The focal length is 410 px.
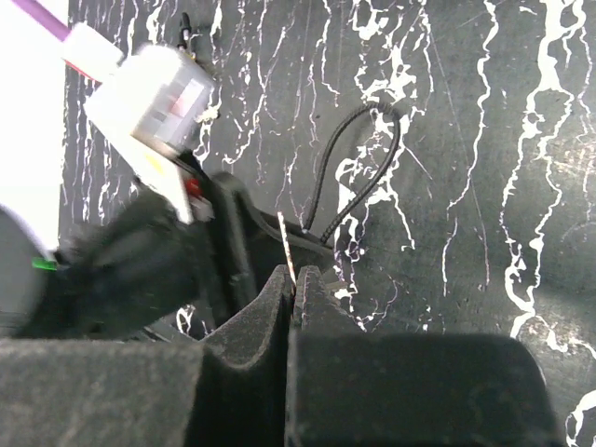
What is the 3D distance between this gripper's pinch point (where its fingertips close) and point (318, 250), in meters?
0.134

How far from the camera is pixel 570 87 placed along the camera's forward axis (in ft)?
0.732

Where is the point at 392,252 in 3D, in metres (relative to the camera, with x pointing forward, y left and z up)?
(0.298, -0.071, -0.022)

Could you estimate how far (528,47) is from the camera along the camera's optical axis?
0.237m

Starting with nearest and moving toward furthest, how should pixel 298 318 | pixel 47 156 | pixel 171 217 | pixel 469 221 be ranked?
1. pixel 298 318
2. pixel 171 217
3. pixel 469 221
4. pixel 47 156

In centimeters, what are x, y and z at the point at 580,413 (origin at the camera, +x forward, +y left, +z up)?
(22.0, -16.2, -10.9)

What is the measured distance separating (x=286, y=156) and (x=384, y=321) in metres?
0.166

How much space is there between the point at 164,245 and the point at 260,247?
2.05 inches

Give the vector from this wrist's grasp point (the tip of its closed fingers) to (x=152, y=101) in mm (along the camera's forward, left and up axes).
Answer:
(23, 61, 71)

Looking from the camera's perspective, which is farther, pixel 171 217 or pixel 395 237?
pixel 395 237

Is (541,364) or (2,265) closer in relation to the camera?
(2,265)

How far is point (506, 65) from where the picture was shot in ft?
0.805

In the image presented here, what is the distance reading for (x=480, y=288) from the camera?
0.840 feet

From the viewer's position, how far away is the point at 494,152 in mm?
250

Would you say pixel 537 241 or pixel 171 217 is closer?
pixel 171 217

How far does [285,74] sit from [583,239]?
0.268 metres

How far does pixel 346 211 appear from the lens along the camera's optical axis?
1.053 ft

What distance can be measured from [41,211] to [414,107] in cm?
67.9

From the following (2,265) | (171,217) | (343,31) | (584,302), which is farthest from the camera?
(343,31)

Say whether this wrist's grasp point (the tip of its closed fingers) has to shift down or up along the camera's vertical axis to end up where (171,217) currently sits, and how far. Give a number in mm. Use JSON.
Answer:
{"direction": "up", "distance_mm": 22}

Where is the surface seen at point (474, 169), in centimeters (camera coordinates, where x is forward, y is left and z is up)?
(25.9, -11.6, 3.6)

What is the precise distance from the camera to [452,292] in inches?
10.56

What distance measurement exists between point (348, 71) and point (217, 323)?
0.716 feet

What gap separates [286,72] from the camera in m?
0.364

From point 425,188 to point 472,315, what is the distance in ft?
0.300

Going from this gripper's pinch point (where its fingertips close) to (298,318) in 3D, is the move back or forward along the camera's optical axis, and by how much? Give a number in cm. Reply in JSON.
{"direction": "back", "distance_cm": 5.8}

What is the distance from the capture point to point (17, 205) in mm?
687
